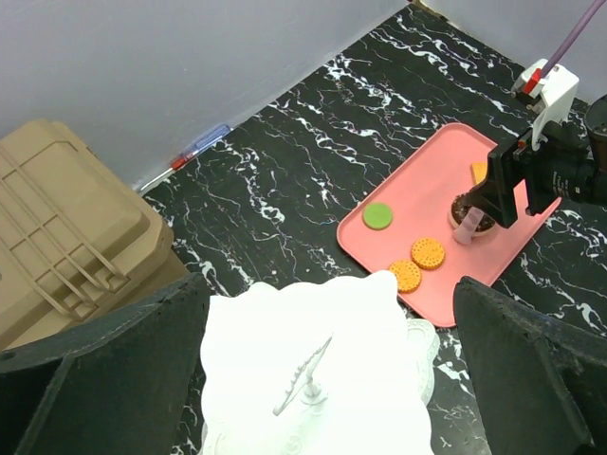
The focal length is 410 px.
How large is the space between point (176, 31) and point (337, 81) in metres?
0.30

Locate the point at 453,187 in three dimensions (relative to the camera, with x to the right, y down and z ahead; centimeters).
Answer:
(23.7, -6.3, 62.8)

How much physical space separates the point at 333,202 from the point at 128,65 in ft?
1.13

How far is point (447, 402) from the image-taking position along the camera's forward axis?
1.619 feet

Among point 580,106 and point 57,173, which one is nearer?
point 57,173

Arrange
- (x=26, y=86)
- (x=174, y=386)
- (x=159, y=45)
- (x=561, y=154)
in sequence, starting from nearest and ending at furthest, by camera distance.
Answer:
(x=174, y=386), (x=561, y=154), (x=26, y=86), (x=159, y=45)

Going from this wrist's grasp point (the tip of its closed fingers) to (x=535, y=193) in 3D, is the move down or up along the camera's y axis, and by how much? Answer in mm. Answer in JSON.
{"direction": "up", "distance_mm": 56}

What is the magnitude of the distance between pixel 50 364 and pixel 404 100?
2.412 ft

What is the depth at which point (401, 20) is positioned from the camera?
82.4 cm

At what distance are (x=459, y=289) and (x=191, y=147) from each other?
2.141ft

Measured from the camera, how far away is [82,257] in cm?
39.9

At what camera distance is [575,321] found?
0.52 m

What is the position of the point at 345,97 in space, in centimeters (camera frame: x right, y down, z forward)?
(7.8, -23.7, 74.2)

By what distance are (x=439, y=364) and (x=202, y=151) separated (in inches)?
19.98

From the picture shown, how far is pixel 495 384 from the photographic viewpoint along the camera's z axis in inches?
4.18

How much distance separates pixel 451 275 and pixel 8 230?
1.715ft

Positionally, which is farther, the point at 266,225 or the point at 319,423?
the point at 266,225

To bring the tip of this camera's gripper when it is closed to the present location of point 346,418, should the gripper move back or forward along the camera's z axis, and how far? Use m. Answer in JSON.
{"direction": "forward", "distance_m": 0.121}

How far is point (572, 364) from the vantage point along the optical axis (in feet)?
0.23

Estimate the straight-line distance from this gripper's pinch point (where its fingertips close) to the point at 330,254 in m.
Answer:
0.46

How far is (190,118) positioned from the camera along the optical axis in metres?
0.69

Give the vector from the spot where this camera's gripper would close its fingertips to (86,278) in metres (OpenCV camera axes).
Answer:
(-0.210, 0.028, 0.247)

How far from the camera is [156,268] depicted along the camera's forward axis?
1.582 ft

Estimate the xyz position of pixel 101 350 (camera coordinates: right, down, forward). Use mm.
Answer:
(-40, 25, 85)

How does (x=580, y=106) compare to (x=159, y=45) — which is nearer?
(x=159, y=45)

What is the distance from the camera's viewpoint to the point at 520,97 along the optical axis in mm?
384

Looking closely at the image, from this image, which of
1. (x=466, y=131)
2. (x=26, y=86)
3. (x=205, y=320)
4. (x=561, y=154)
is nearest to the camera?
(x=205, y=320)
